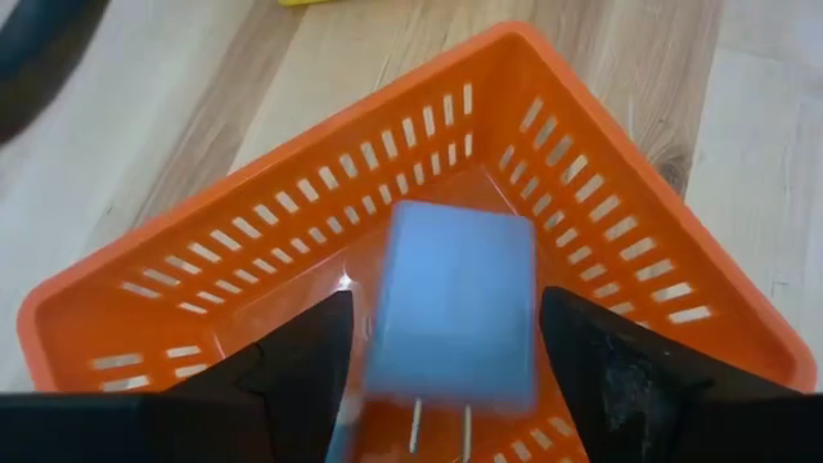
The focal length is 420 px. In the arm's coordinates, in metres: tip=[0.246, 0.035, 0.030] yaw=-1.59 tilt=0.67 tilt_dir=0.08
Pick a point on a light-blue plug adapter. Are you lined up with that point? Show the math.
Light-blue plug adapter: pixel (450, 309)
Where the gripper would land, going straight down: (452, 313)
Error right in the image ≈ 0.000 m
Error up in the image ≈ 0.001 m
Image right, in the arm's axes = (cos(yaw), sin(yaw)) = (cos(-1.59), sin(-1.59)) = (-0.019, -1.000)
Image up, in the arm's axes = (-sin(yaw), cos(yaw)) = (1.000, -0.019)
Move = error right * image right + error up * image up = 0.000 * (-0.019, -1.000) + 0.001 * (1.000, -0.019) = (0.001, 0.000) m
Target = tip + move = (0.246, 0.035) + (0.001, 0.000) = (0.247, 0.035) m
Distance to move = sqrt(0.001^2 + 0.000^2) = 0.001 m
Lined up (within 0.02 m)? 0.001 < 0.02, so yes
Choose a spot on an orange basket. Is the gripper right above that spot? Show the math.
Orange basket: pixel (232, 277)
Where the gripper would land, going straight down: (452, 313)
Error right in the image ≈ -0.072 m
Error up in the image ≈ 0.015 m
Image right, in the arm's axes = (cos(yaw), sin(yaw)) = (cos(-1.59), sin(-1.59)) = (-0.019, -1.000)
Image up, in the arm's axes = (-sin(yaw), cos(yaw)) = (1.000, -0.019)
Move = error right * image right + error up * image up = -0.072 * (-0.019, -1.000) + 0.015 * (1.000, -0.019) = (0.016, 0.072) m
Target = tip + move = (0.246, 0.035) + (0.016, 0.072) = (0.262, 0.107) m
Distance to move = sqrt(0.016^2 + 0.072^2) = 0.074 m
Lined up (within 0.02 m)? 0.074 >= 0.02, so no
